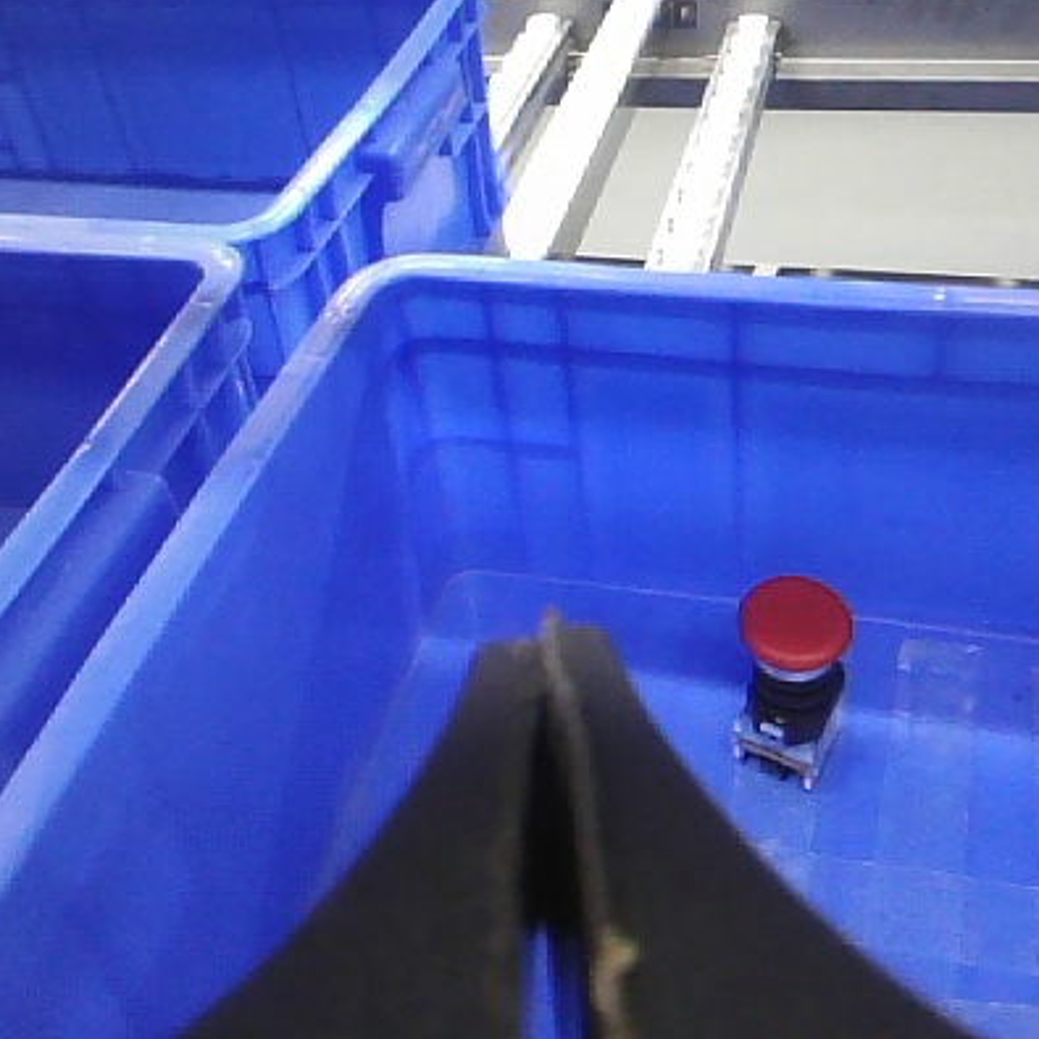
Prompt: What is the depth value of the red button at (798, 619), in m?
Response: Somewhere near 0.444 meters.

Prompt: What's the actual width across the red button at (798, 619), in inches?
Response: Maybe 1.4 inches.

